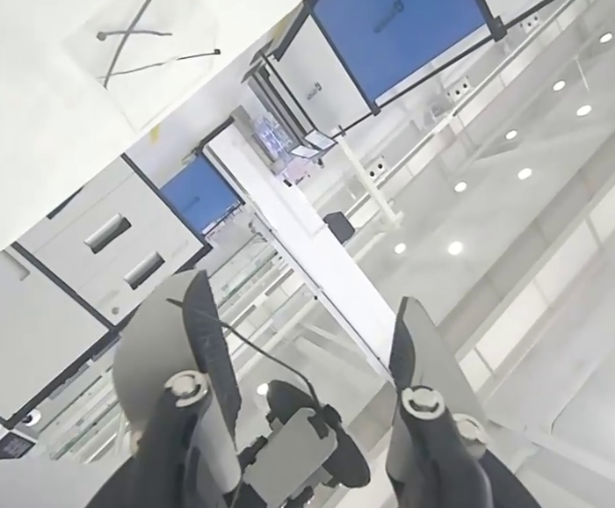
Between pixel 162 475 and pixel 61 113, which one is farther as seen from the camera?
pixel 61 113

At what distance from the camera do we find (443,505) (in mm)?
64

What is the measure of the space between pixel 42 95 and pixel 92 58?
0.170 feet

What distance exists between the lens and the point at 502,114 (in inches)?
164.65

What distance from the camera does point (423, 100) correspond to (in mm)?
3990

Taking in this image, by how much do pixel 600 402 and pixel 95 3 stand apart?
3.087 meters

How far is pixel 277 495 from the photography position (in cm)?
17.7

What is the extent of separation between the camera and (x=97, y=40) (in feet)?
1.044

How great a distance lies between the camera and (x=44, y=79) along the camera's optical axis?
1.007 ft

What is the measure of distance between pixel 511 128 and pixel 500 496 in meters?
4.847

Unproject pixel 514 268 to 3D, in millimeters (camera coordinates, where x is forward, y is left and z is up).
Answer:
(3202, -1670, -133)

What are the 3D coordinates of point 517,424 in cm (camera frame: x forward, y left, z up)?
(256.4, -138.9, -114.5)

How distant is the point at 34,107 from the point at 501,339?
10.034 feet

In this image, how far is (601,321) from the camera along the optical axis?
2.709 metres

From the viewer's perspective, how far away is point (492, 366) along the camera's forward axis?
2.812m

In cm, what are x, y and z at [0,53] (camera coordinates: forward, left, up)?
(24.1, 18.7, 12.1)

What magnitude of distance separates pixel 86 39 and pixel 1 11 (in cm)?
9.9

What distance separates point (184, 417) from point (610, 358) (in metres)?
3.219

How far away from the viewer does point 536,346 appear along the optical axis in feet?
9.415
